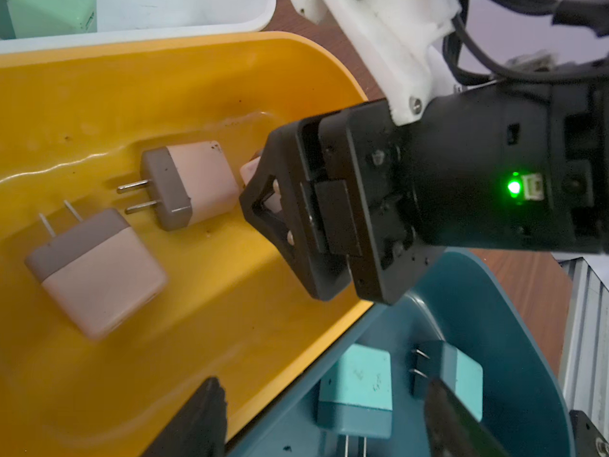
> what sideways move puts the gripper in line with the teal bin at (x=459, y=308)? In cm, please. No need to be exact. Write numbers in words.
Right eleven centimetres
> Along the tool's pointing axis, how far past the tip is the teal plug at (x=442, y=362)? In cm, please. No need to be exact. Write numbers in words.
Nine centimetres
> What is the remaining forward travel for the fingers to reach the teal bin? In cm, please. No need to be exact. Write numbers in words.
Thirteen centimetres
